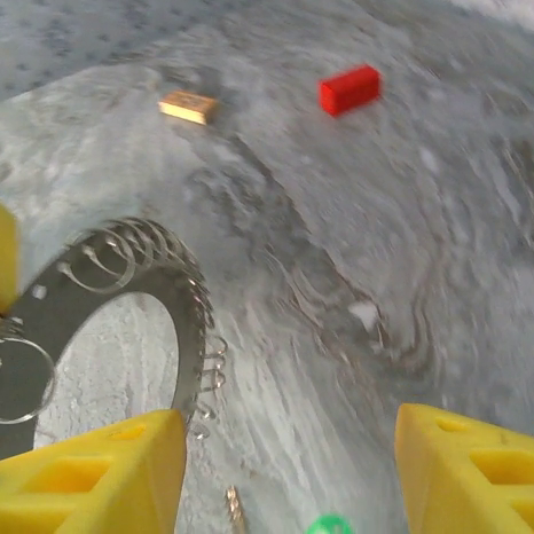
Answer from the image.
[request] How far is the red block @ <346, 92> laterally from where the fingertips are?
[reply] right 2.5 in
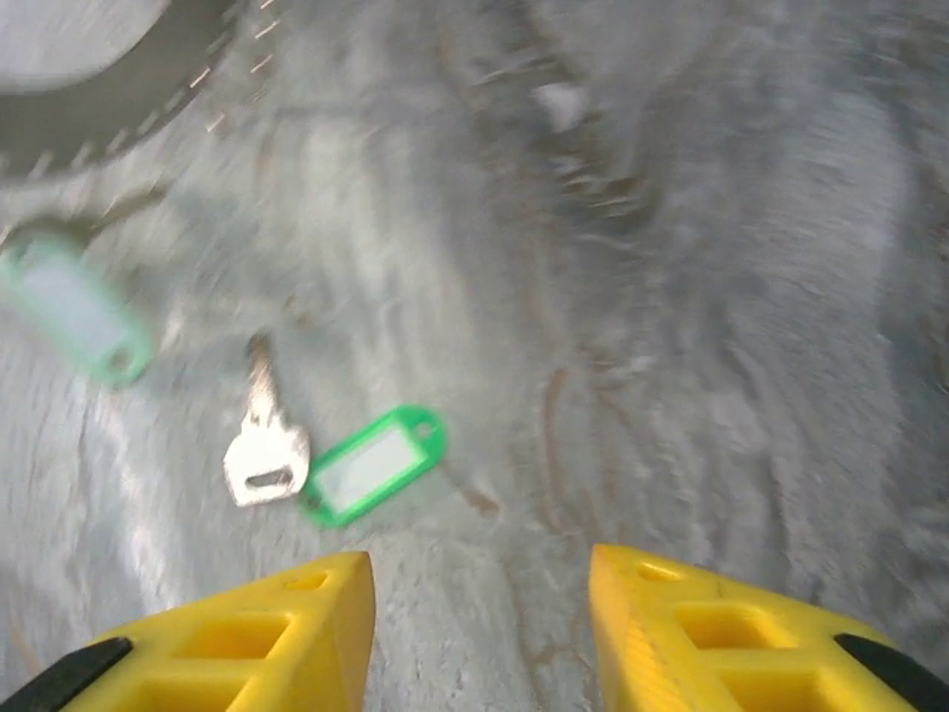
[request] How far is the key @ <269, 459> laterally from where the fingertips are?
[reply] left 2.5 in
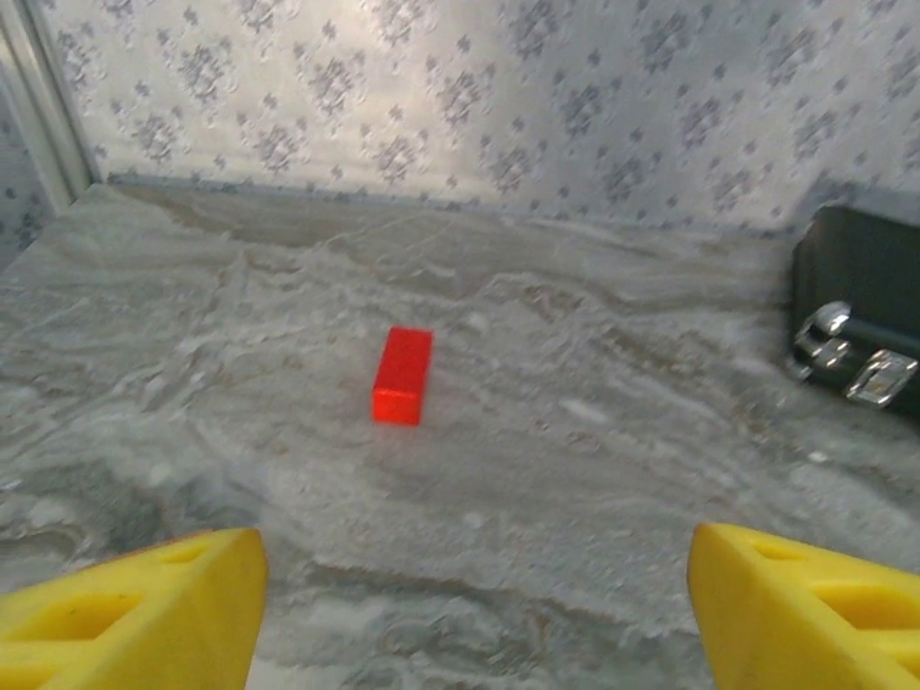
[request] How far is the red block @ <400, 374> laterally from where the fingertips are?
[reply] left 1.8 in
